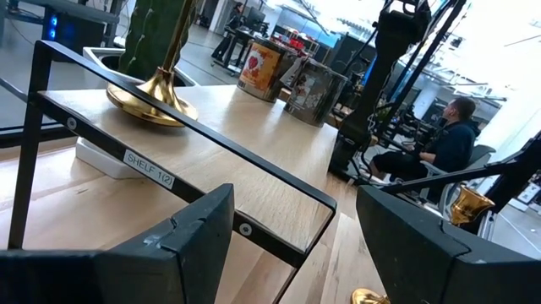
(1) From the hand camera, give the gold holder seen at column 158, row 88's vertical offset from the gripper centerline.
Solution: up: 30 millimetres
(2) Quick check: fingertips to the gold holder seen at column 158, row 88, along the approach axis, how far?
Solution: 128 millimetres
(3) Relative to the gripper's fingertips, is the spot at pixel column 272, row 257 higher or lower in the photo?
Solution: lower
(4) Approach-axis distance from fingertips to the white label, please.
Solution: 59 millimetres
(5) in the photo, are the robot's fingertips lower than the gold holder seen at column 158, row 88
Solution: yes
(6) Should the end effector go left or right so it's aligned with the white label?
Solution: left
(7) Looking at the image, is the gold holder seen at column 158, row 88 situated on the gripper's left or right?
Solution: left
